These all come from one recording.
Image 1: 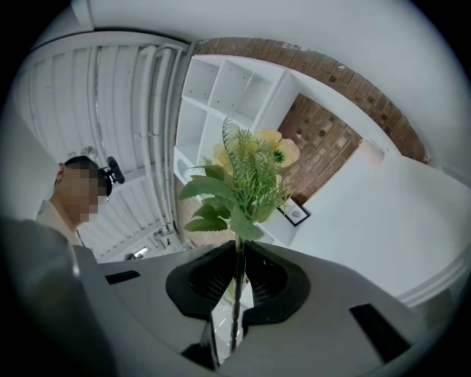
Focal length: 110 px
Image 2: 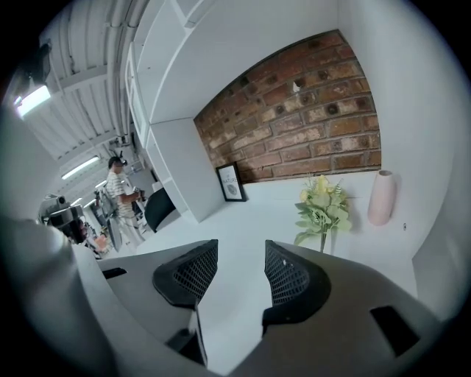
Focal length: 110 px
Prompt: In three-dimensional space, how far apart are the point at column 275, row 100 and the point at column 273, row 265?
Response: Approximately 1.5 feet

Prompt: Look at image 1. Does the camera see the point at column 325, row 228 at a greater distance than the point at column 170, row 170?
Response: No

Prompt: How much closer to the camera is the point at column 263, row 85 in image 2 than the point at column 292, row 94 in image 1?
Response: 0.3 feet

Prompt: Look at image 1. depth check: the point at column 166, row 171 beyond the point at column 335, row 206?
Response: Yes

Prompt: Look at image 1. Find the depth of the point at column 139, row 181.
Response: Approximately 4.6 feet

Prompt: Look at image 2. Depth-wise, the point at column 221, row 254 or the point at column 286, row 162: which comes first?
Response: The point at column 221, row 254

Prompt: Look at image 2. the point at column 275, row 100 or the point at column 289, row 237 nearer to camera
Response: The point at column 289, row 237

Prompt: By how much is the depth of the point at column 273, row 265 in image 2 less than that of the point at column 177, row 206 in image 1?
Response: 7.0 feet

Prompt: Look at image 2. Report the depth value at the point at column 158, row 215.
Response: Approximately 2.1 feet

